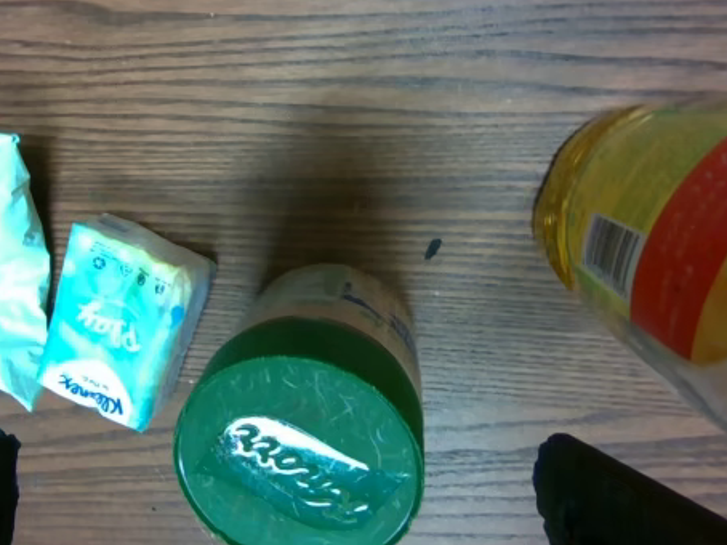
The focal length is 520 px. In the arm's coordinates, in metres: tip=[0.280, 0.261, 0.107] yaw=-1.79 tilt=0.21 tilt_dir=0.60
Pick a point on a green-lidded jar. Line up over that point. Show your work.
Green-lidded jar: pixel (301, 448)
Going straight down, the gripper lands at: (308, 381)
Error right in the image ≈ -0.001 m
Error up in the image ≈ -0.018 m
Image right, in the arm's axes = (cos(yaw), sin(yaw)) = (cos(-1.79), sin(-1.79)) = (-0.217, -0.976)
Image up, in the arm's axes = (-sin(yaw), cos(yaw)) = (0.976, -0.217)
Move = error right * image right + error up * image up = -0.001 * (-0.217, -0.976) + (-0.018) * (0.976, -0.217) = (-0.017, 0.005) m
New position = tip + move = (0.280, 0.261) + (-0.017, 0.005) = (0.263, 0.266) m
Length of the move = sqrt((-0.017)^2 + 0.005^2) = 0.018 m
Lined up before the move (within 0.02 m)? 0.018 < 0.02, so yes
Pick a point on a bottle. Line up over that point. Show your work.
Bottle: pixel (668, 223)
Going straight down, the gripper lands at: (308, 381)
Error right in the image ≈ 0.073 m
Error up in the image ≈ 0.040 m
Image right, in the arm's axes = (cos(yaw), sin(yaw)) = (cos(-1.79), sin(-1.79)) = (-0.217, -0.976)
Image up, in the arm's axes = (-sin(yaw), cos(yaw)) = (0.976, -0.217)
Move = error right * image right + error up * image up = 0.073 * (-0.217, -0.976) + 0.040 * (0.976, -0.217) = (0.023, -0.080) m
New position = tip + move = (0.280, 0.261) + (0.023, -0.080) = (0.303, 0.181) m
Length of the move = sqrt(0.023^2 + (-0.080)^2) = 0.083 m
Lined up before the move (within 0.02 m)? 0.083 >= 0.02, so no
